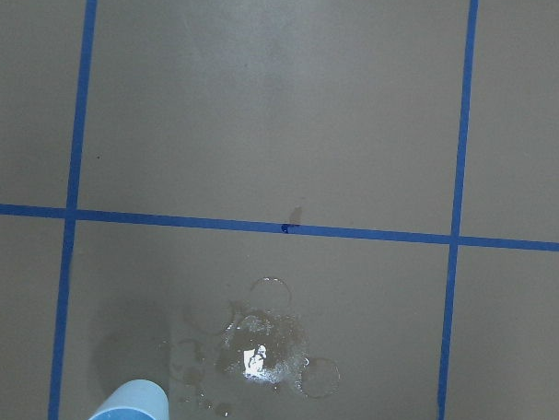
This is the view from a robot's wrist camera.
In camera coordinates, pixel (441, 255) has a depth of 18 inches.
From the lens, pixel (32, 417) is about 16 inches away.
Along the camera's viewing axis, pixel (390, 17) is 18 inches out.
